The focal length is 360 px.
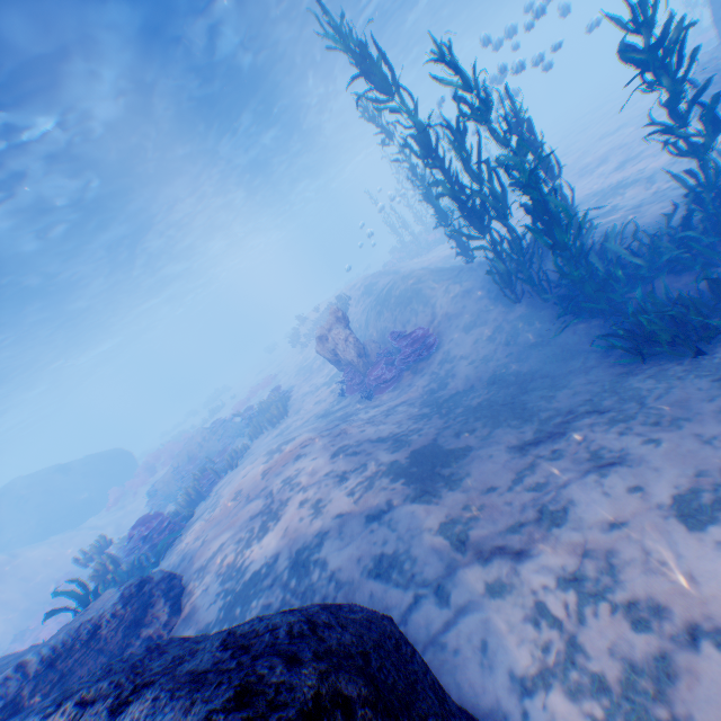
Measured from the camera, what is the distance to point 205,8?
1140 cm

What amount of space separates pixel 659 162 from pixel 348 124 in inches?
1153

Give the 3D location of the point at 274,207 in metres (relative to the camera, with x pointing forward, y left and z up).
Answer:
(41.88, 10.01, 17.73)

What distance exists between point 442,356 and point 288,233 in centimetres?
6562

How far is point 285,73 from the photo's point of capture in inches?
715

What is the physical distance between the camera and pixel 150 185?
59.9 ft

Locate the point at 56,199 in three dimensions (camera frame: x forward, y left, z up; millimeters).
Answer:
(14250, 12001, 6346)

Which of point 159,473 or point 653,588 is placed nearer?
point 653,588

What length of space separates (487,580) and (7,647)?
2246 centimetres

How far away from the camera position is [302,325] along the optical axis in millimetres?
29266

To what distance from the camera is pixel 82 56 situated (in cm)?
994

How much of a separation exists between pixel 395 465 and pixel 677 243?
6.64 metres

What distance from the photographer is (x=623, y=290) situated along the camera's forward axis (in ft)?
23.9

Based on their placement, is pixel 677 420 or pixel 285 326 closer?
pixel 677 420

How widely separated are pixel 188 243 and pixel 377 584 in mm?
33195

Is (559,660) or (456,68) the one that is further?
(456,68)

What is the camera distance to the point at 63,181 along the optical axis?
1364 centimetres

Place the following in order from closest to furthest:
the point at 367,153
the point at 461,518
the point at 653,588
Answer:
the point at 653,588 → the point at 461,518 → the point at 367,153

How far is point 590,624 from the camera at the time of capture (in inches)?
113

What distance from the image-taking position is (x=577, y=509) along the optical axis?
12.1 feet

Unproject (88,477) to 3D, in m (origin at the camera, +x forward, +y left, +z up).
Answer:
(28.17, 21.26, -9.11)

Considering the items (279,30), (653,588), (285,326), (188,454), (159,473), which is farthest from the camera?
(285,326)

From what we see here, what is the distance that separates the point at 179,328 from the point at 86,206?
65937 millimetres
